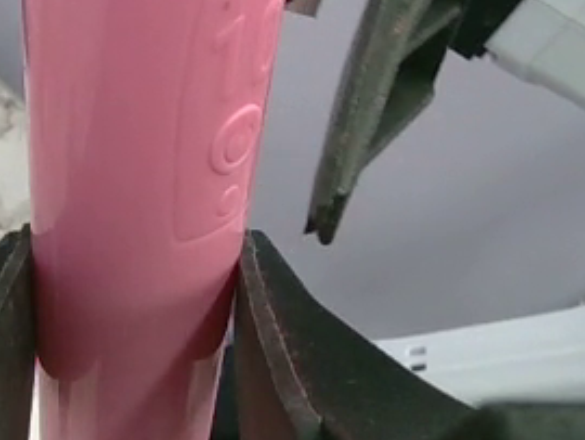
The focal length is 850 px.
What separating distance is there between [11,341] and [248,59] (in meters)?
0.047

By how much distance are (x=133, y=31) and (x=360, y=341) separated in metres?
0.043

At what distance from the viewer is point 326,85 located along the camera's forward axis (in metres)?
0.677

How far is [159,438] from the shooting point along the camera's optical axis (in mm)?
140

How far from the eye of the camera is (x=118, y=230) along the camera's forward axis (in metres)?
0.110

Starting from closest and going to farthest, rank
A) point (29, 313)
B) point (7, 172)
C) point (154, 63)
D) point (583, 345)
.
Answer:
point (154, 63) → point (29, 313) → point (583, 345) → point (7, 172)

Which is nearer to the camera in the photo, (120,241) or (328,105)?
(120,241)

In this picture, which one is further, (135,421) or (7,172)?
(7,172)

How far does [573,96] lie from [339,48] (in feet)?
1.204

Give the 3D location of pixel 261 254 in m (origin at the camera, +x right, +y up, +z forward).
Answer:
(-0.005, -0.005, 0.131)

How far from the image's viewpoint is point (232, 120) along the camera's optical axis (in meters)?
0.105

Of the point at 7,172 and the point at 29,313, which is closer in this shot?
the point at 29,313

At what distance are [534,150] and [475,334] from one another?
285 millimetres

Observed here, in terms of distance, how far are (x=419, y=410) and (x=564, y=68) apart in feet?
0.805

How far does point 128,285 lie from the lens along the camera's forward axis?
116 mm

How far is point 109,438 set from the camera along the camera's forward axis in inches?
5.42

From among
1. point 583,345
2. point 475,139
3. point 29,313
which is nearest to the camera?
point 29,313

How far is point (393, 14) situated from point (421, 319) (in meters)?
0.646

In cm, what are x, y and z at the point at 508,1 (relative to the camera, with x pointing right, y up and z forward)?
(6.9, 7.1, 28.1)

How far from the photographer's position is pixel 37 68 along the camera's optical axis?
10.0cm

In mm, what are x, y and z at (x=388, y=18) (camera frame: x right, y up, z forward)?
(18, 38, 160)

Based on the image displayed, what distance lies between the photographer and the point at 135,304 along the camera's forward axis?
0.388 feet

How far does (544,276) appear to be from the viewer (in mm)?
742
